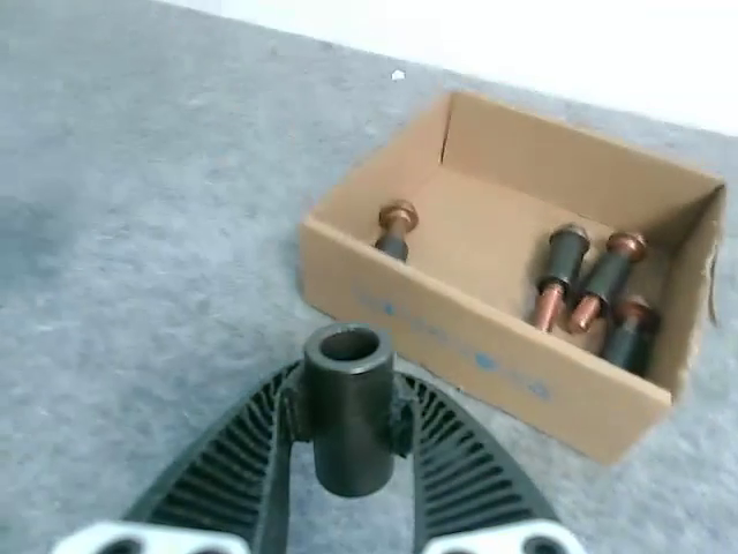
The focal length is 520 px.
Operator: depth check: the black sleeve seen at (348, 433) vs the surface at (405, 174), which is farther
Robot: surface at (405, 174)
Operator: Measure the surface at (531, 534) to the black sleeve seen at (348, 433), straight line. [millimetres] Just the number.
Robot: 48
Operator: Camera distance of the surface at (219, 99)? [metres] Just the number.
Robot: 0.381
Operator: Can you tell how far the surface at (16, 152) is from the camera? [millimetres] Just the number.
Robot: 323
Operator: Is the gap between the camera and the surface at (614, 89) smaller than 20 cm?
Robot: no
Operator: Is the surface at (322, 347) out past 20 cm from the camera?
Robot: no
